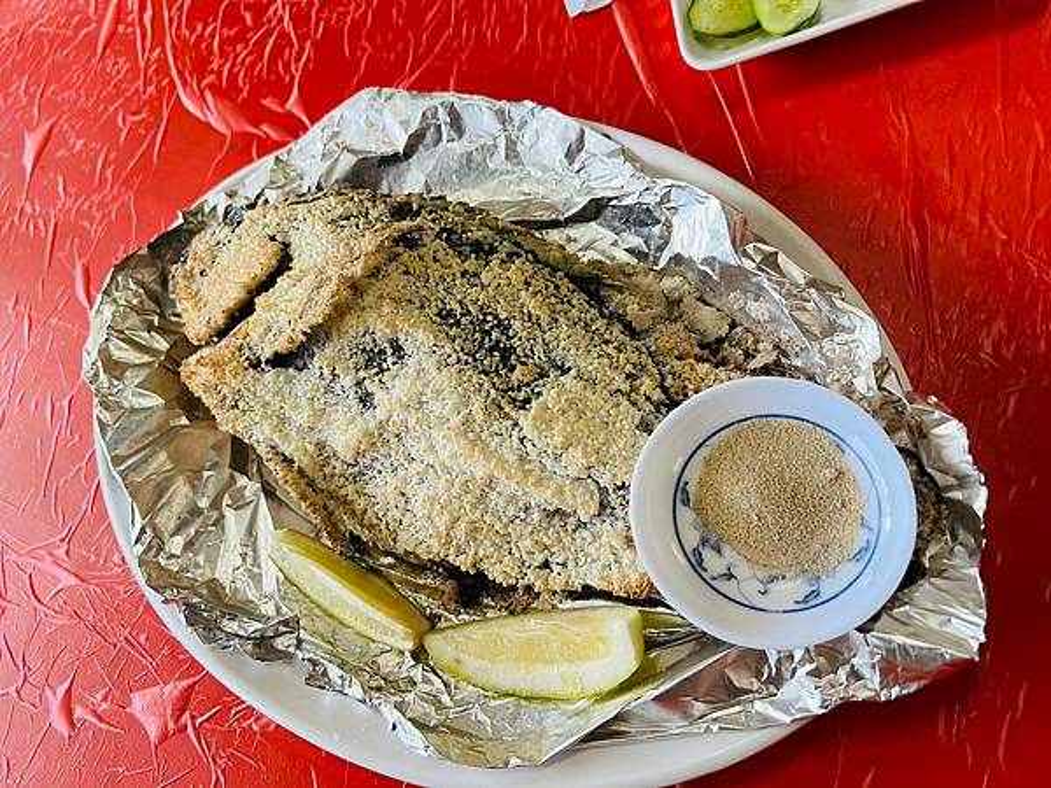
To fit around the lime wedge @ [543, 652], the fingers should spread 3 cm.
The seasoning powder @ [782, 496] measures 6 cm across.
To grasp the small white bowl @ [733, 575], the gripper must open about 9 cm.
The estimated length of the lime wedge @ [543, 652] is 7 cm.
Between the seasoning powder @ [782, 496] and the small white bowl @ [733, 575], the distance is 3 cm.
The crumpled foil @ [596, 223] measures 23 cm across.
